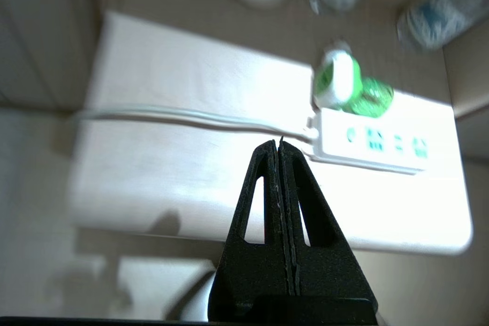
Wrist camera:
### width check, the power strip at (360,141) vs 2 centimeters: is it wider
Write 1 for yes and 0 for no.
1

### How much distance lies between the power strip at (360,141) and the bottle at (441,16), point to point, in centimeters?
22 centimeters

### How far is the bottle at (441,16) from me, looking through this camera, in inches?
16 inches

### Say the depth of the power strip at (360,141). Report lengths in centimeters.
33 centimeters

